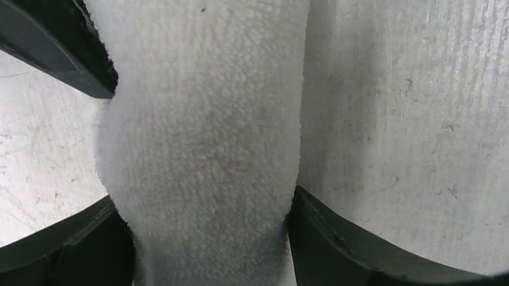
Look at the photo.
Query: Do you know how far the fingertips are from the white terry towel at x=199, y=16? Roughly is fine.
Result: ~8 cm.
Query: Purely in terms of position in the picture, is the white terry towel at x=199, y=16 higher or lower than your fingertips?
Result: Higher.
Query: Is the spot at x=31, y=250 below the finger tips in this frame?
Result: Yes.
